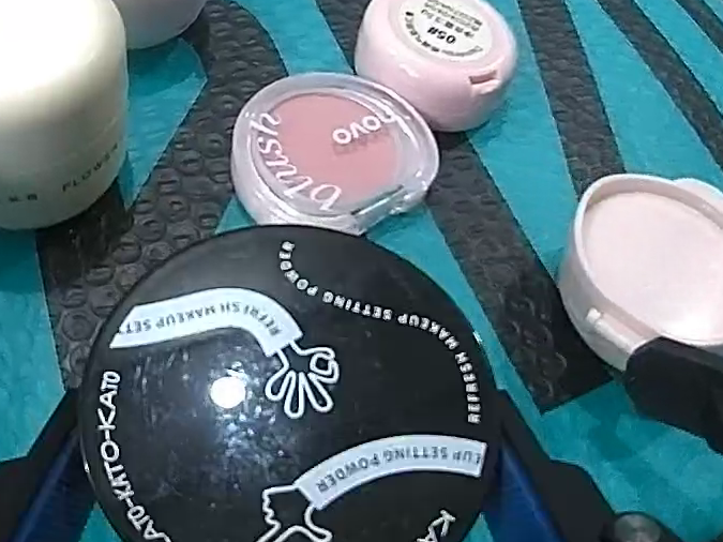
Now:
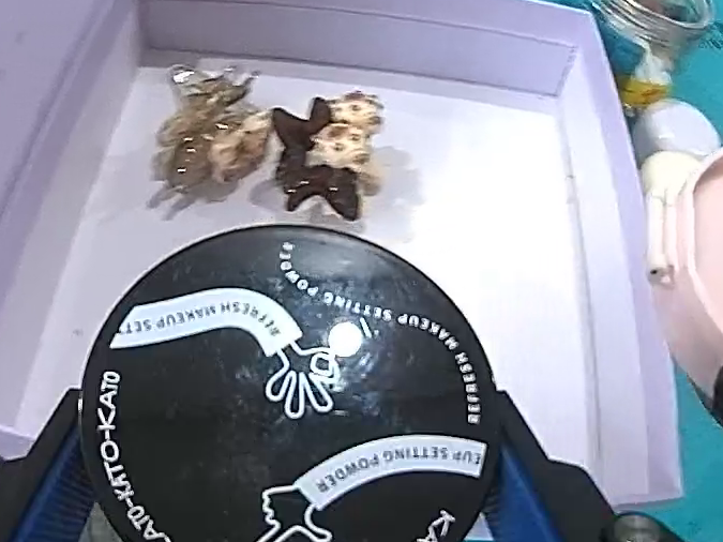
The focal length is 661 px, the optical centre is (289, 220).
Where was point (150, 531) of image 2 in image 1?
on the gripper
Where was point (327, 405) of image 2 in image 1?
moved
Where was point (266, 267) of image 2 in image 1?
moved
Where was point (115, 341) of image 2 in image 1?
on the gripper
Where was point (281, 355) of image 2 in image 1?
moved
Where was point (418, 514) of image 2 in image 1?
on the gripper
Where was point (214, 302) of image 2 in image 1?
moved
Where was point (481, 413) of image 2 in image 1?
on the gripper
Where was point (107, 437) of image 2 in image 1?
on the gripper
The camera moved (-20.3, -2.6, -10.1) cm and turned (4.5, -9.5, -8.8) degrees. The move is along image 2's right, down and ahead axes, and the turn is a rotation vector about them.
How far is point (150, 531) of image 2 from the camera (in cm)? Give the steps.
Match in image 1: it moves with the camera, so can't triangulate
Estimated depth ≈ 7.9 cm
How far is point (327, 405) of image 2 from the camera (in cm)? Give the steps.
Match in image 1: it moved, so can't triangulate
Estimated depth ≈ 9.1 cm
